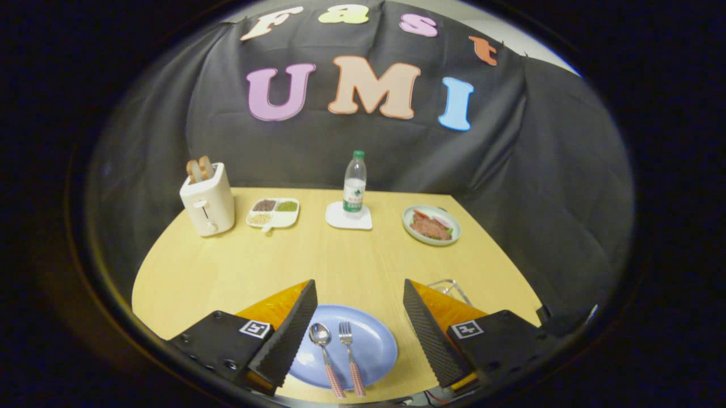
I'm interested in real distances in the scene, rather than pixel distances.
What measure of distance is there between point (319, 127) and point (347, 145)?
14.0cm

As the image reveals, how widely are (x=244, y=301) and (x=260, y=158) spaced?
637 millimetres

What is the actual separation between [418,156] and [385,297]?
2.113 feet

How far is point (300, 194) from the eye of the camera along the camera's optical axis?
0.659 meters

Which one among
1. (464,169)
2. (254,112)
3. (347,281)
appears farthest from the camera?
(464,169)

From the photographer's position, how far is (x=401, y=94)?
56.8 centimetres

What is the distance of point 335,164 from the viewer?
711mm

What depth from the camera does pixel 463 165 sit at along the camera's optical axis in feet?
2.472

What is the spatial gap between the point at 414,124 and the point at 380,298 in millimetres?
695

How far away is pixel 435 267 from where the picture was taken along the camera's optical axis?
393 mm

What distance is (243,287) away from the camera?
10.48 inches

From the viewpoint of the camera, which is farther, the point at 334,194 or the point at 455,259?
the point at 334,194

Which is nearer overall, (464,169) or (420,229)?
(420,229)

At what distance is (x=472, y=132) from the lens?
0.678 m

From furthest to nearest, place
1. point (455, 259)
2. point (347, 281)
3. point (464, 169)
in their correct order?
1. point (464, 169)
2. point (455, 259)
3. point (347, 281)

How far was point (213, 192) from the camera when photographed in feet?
1.105

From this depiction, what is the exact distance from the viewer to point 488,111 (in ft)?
2.008

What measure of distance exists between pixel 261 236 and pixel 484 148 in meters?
0.972

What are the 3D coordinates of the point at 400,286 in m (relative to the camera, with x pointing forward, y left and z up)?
(0.336, -0.064, -0.170)

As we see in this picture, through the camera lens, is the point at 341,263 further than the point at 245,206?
No

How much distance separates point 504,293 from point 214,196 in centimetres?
74.8

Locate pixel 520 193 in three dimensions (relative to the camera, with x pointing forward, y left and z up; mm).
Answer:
(706, -776, 105)

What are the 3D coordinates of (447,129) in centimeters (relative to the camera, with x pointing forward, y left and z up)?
(67.1, -33.7, 40.1)
